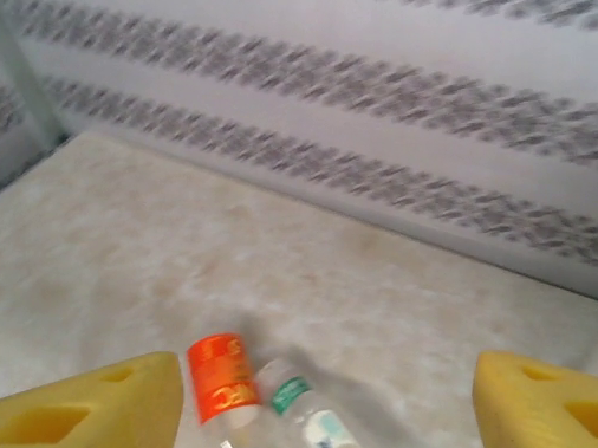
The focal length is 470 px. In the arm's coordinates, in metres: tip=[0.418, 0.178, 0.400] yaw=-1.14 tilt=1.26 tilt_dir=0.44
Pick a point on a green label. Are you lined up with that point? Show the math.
Green label: pixel (294, 385)
Where the gripper would land if lowered straight down: below the picture
Error right in the picture ≈ -0.044 m
Error up in the picture ≈ 0.153 m
Picture right, in the arm's axes = (cos(yaw), sin(yaw)) = (cos(-1.14), sin(-1.14)) = (0.418, -0.909)
Picture up, in the arm's axes = (-sin(yaw), cos(yaw)) = (0.909, 0.418)
Move = error right × picture right + error up × picture up = -0.044 × (0.418, -0.909) + 0.153 × (0.909, 0.418) = (0.121, 0.104) m
Target = tip + move = (0.418, 0.178) + (0.121, 0.104) = (0.539, 0.282) m
Length of the move = √(0.121² + 0.104²) = 0.160 m
Lined up (within 0.02 m)? 0.160 ≥ 0.02, so no
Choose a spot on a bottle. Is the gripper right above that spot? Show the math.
Bottle: pixel (329, 439)
Where the gripper would land if lowered straight down: below the picture
Error right in the picture ≈ -0.012 m
Error up in the picture ≈ 0.101 m
Picture right, in the arm's axes = (cos(yaw), sin(yaw)) = (cos(-1.14), sin(-1.14)) = (0.418, -0.909)
Picture up, in the arm's axes = (-sin(yaw), cos(yaw)) = (0.909, 0.418)
Move = error right × picture right + error up × picture up = -0.012 × (0.418, -0.909) + 0.101 × (0.909, 0.418) = (0.087, 0.053) m
Target = tip + move = (0.418, 0.178) + (0.087, 0.053) = (0.505, 0.231) m
Length of the move = √(0.087² + 0.053²) = 0.102 m
Lined up (within 0.02 m)? 0.102 ≥ 0.02, so no
